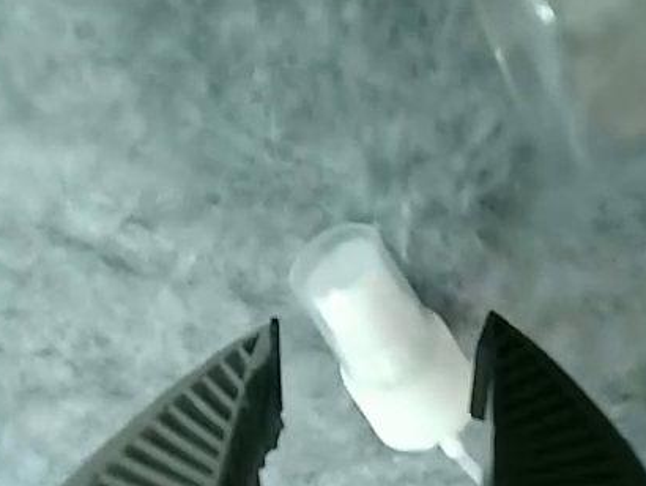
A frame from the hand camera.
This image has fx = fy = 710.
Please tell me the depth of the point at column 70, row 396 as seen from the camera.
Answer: roughly 0.167m
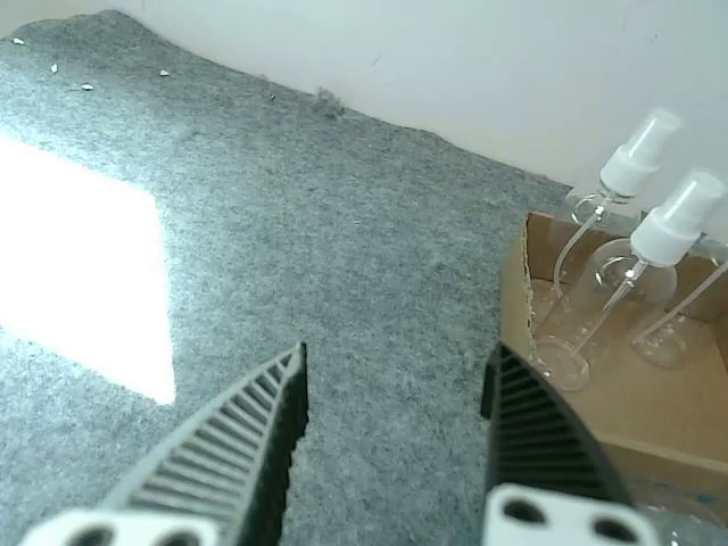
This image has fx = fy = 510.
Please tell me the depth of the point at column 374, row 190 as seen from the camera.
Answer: roughly 0.419m
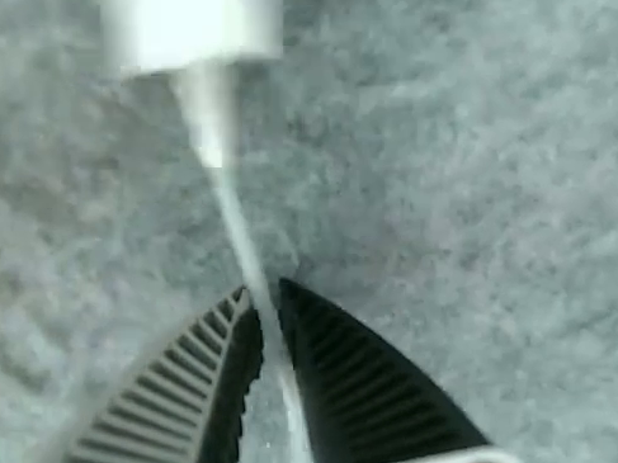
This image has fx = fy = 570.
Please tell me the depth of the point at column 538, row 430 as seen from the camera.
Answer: roughly 0.135m
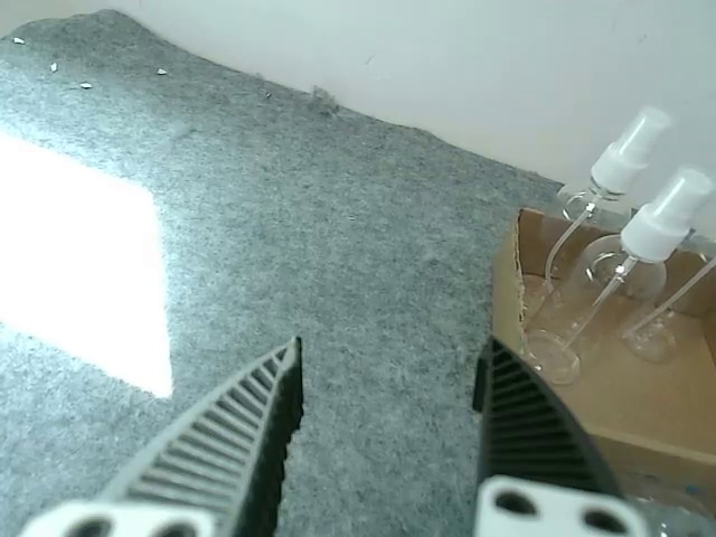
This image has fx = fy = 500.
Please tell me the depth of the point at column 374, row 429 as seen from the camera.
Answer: roughly 0.274m
